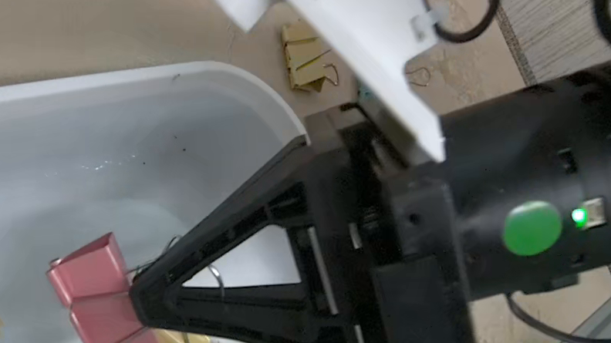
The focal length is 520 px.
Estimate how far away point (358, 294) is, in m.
0.15
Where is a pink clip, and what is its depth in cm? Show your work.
Position in the image: (89, 274)
Endpoints: (76, 329), (131, 303)
Size in the image = √((131 - 76)² + (329 - 303)²) = 61 px
True size ≈ 2.1 cm
Distance from the camera = focal length × true size / size in the image = 520 × 2.1 / 61 = 17.9 cm
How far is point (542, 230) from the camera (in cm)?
13.6
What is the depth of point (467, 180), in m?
0.14
